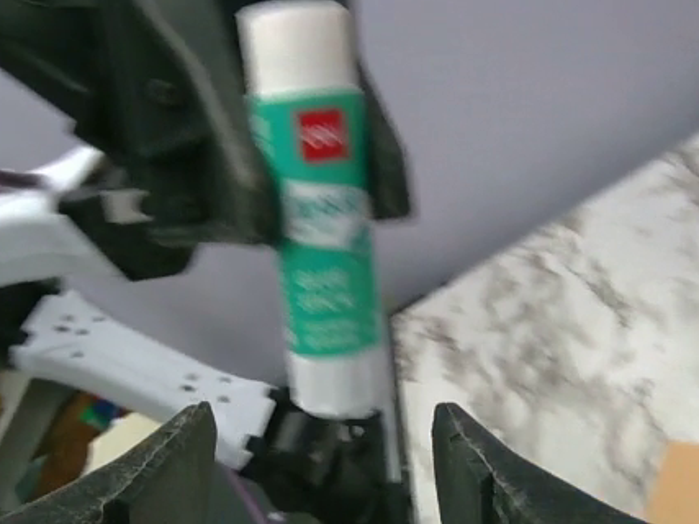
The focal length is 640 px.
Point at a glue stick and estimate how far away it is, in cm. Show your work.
Position in the image: (297, 41)
Edges: (292, 1), (350, 418)
Span in the image = √((350 − 292)² + (418 − 1)²) = 421 px
Physical span ≈ 7.5 cm
Distance = focal length × physical span ÷ span in the image = 640 × 7.5 ÷ 421 = 11.4 cm
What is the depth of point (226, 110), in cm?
11.9
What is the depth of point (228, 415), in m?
0.505
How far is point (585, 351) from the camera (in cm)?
55.6
